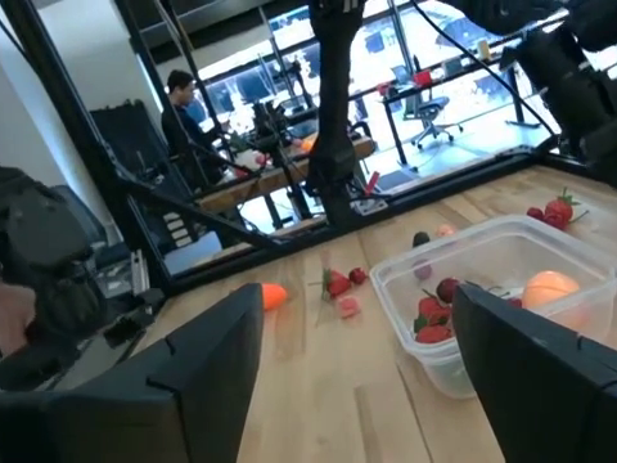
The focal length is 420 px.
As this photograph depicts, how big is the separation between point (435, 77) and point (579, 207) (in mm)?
3590

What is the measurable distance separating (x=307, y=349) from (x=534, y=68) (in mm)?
390

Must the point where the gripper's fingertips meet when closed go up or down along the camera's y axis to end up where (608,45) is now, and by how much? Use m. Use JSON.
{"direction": "up", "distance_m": 0.202}

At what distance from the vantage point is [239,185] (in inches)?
75.17

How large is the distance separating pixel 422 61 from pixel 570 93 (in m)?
3.672

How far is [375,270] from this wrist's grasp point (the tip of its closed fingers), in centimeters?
32.1

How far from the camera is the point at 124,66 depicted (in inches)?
141.61

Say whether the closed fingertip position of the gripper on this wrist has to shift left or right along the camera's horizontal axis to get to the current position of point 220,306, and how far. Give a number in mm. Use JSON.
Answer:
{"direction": "left", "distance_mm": 35}

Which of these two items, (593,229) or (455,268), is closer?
(455,268)

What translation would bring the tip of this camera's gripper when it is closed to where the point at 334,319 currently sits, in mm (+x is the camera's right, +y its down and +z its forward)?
(16, 88, 398)

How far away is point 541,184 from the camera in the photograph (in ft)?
2.160

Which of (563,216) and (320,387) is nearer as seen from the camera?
(320,387)

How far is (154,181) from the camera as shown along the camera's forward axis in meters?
2.132

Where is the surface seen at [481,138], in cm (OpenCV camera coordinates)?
(173.0, -93.2, 409.2)

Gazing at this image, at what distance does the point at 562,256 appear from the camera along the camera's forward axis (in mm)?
347

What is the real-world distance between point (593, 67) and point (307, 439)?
454 mm

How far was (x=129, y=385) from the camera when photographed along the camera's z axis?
0.059 meters

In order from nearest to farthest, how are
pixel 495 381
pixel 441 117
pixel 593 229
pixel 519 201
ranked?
pixel 495 381, pixel 593 229, pixel 519 201, pixel 441 117

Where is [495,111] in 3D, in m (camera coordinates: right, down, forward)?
(1.856, -1.191, 4.046)

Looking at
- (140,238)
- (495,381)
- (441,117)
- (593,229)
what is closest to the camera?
(495,381)

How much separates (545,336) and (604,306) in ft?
0.856

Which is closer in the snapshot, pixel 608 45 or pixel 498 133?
pixel 608 45

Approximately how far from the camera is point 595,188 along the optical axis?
57.6cm

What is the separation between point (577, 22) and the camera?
15.78 inches

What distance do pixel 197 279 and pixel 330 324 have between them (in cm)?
39.1

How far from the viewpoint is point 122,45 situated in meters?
3.557

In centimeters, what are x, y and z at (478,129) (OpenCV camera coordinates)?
(171.3, -102.7, 411.4)
